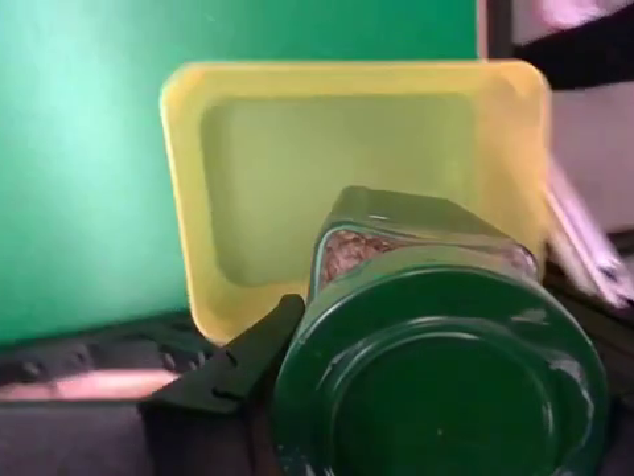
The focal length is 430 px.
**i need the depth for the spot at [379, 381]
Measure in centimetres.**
6.1 centimetres.

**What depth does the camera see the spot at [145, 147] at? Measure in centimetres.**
24.0 centimetres.

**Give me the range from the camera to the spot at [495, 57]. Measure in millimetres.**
262 millimetres.

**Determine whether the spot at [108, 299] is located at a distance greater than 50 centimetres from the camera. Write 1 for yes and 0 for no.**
0

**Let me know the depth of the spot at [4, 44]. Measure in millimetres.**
221 millimetres.

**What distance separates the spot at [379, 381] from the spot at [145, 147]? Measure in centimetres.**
21.6 centimetres.

